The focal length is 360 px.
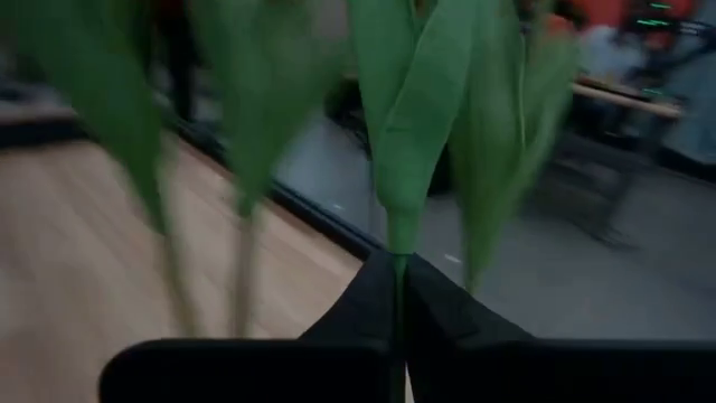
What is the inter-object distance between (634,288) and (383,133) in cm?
235.4

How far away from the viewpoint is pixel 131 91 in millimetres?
89

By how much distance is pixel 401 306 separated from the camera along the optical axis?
0.09 meters

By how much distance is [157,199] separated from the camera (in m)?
0.10

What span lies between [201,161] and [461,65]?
1.587ft

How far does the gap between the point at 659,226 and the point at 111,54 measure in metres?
3.39

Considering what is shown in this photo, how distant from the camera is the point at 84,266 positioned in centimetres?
30.9

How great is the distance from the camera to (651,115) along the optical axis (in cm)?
199.6

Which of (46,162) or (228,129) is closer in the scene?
(228,129)

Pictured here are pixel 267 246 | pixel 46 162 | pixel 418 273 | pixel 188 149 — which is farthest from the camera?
pixel 188 149

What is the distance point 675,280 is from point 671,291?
0.14m

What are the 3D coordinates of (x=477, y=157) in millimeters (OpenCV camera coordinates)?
(35, -14, 109)

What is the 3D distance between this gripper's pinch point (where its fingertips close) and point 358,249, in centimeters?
28.0

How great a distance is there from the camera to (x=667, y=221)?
2.72 metres

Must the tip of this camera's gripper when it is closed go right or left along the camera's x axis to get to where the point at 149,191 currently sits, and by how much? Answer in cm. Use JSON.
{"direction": "left", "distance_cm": 7.0}

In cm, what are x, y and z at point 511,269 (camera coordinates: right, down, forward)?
(76.9, 34.0, 184.5)

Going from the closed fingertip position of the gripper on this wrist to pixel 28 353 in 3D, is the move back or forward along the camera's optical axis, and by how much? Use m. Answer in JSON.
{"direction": "forward", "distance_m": 0.130}

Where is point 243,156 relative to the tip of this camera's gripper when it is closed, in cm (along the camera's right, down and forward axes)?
(-4.6, -3.3, 0.1)

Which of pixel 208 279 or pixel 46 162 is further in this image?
pixel 46 162

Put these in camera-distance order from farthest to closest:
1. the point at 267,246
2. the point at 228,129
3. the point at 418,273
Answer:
the point at 267,246 → the point at 228,129 → the point at 418,273

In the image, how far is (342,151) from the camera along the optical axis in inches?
106.54

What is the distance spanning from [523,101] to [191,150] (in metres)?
0.52

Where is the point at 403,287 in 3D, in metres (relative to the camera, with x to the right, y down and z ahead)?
(0.010, 0.020, 0.086)

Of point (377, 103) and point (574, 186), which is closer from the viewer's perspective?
point (377, 103)

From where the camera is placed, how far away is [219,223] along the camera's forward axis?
395 mm

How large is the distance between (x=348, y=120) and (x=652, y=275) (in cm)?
234.4

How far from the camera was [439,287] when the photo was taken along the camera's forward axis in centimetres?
7.8
